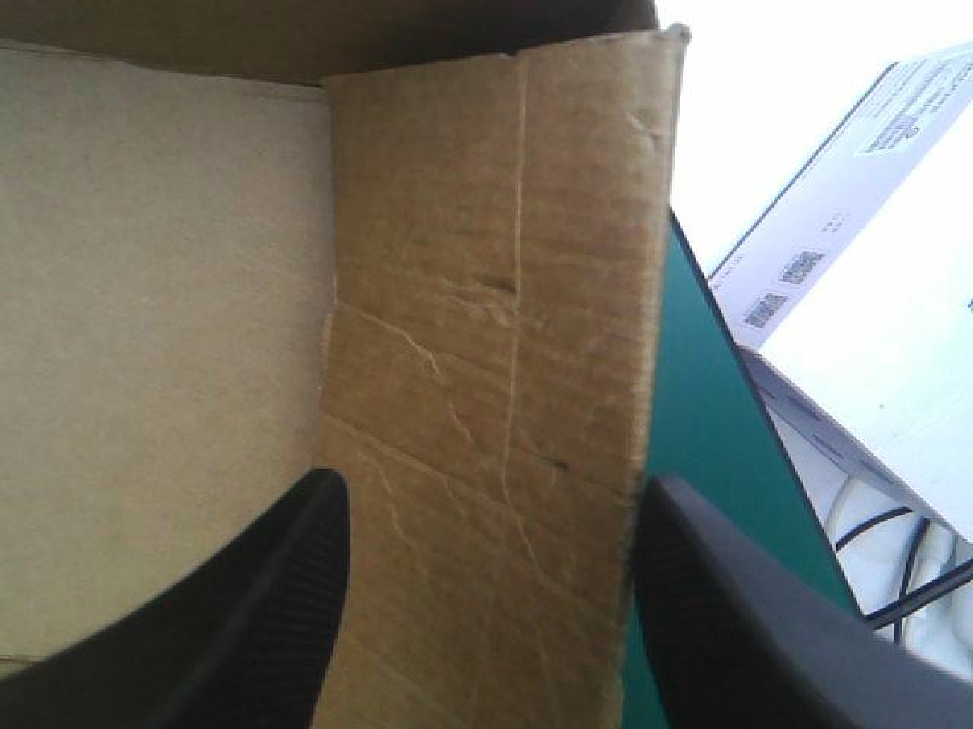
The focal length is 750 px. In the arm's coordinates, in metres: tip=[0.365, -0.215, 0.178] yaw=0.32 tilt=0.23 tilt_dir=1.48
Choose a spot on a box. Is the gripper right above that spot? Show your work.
Box: pixel (846, 287)
Going straight down, the gripper lands at: (456, 382)
Offset right in the image ≈ 0.118 m
Offset up in the image ≈ 0.031 m
Image right, in the arm's axes = (cos(yaw), sin(yaw)) = (cos(0.32), sin(0.32)) = (0.949, 0.315)
Image up, in the arm's axes = (-sin(yaw), cos(yaw)) = (-0.315, 0.949)
Move = offset right × image right + offset up × image up = 0.118 × (0.949, 0.315) + 0.031 × (-0.315, 0.949) = (0.102, 0.067) m
Goal = tip + move = (0.365, -0.215) + (0.102, 0.067) = (0.467, -0.148) m
Length of the move = √(0.102² + 0.067²) = 0.122 m
Lined up (within 0.02 m)? 0.122 ≥ 0.02, so no
